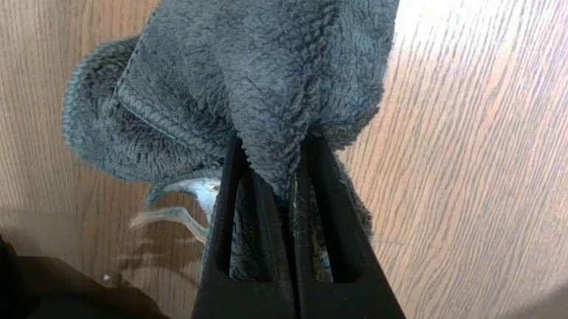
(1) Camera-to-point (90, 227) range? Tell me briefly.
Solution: 51.1 cm, roughly.
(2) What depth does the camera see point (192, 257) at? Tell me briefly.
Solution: Somewhere near 53.4 cm.
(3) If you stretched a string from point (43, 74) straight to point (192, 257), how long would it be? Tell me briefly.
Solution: Straight line: 25.1 cm.
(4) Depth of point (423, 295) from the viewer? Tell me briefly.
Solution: Around 57.6 cm.
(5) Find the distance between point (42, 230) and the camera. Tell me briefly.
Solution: About 51.1 cm.
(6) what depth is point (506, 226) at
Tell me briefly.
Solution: It's roughly 54.0 cm from the lens.
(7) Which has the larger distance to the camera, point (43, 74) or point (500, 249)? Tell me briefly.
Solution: Point (500, 249) is the more distant one.
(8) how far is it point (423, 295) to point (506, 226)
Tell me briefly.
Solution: About 12.1 cm.
